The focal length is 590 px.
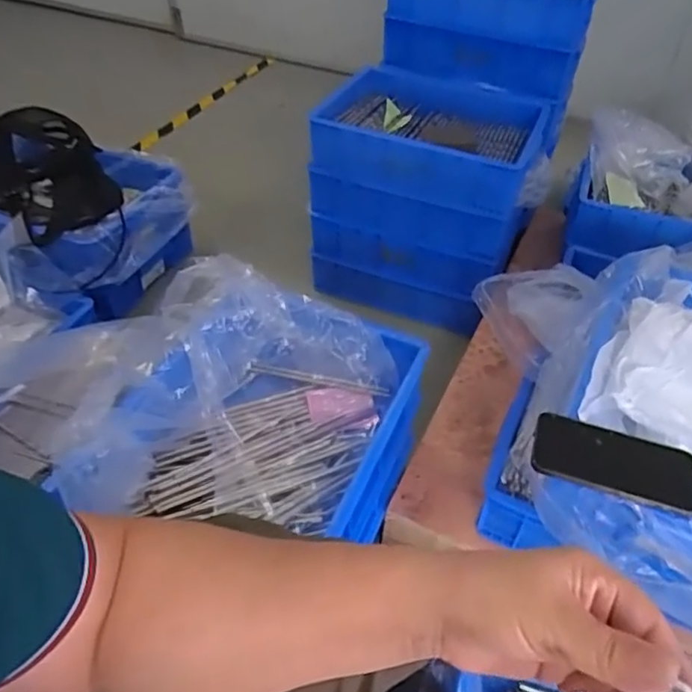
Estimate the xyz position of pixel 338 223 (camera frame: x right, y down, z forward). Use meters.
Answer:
(-0.013, -0.251, 1.196)

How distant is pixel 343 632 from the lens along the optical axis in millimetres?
324

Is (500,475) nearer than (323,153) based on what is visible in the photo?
Yes

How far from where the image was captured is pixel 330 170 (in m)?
1.113

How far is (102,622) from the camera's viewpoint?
0.358 meters

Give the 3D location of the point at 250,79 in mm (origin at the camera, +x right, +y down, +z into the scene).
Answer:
(-326, -918, 2020)

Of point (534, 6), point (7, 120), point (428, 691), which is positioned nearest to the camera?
point (428, 691)

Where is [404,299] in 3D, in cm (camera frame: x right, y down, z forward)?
(12.9, -10.3, 128.3)

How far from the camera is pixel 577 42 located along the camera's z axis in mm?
1045

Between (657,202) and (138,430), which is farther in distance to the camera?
(657,202)

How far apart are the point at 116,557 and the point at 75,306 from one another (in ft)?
3.004

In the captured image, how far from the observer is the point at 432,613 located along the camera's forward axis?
1.021ft

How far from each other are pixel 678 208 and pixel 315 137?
28.16 inches

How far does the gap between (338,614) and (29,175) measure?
4.140ft

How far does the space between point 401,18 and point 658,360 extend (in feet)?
2.709

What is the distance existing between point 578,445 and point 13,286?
109.3 cm

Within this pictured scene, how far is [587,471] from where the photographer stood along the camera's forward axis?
582 mm

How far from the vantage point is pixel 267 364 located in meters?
0.816

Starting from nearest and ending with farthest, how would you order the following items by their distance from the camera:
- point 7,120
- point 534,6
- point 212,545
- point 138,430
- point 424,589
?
1. point 424,589
2. point 212,545
3. point 138,430
4. point 534,6
5. point 7,120

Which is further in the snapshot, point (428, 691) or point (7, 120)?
point (7, 120)

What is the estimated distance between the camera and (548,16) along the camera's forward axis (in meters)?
1.009

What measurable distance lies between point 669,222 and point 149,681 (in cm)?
107.4

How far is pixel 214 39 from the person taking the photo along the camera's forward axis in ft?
7.830
